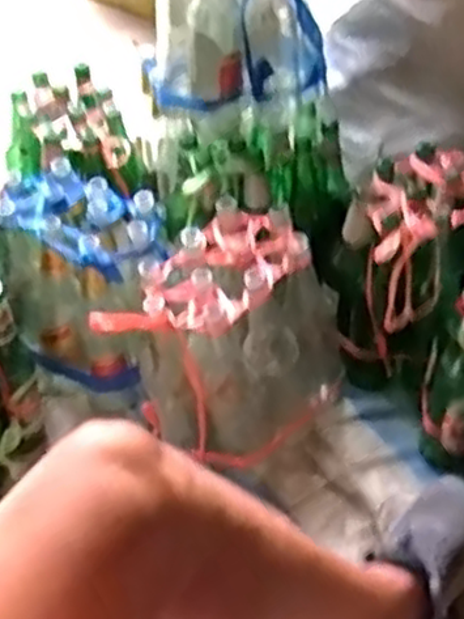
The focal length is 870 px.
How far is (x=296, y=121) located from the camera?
1244 millimetres

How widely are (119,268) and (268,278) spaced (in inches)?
7.74

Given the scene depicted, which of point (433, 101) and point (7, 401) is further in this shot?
point (433, 101)

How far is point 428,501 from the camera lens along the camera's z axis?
0.987 meters

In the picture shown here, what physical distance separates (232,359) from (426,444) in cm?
28.7

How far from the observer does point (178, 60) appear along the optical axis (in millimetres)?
1252

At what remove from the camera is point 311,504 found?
3.517 ft

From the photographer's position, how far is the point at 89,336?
1.109m

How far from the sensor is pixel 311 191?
4.003 feet

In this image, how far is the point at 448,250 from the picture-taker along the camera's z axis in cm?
109.0

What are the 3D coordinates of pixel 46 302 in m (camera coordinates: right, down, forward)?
(-0.236, -0.008, 1.122)

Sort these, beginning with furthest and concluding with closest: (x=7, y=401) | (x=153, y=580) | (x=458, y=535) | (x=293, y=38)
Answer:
(x=293, y=38)
(x=7, y=401)
(x=458, y=535)
(x=153, y=580)

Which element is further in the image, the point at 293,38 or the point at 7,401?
the point at 293,38

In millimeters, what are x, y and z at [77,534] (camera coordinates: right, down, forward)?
(-93, 136, 523)

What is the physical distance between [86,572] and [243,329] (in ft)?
1.804

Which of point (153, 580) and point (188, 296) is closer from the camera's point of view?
point (153, 580)

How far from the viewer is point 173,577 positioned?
566mm

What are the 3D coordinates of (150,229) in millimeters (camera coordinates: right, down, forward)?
(-100, -98, 1093)

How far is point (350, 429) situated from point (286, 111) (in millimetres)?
447

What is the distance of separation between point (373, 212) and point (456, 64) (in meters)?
0.287

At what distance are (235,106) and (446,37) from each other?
303mm

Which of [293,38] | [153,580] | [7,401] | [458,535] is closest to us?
[153,580]

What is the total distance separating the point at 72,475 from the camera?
54.4cm
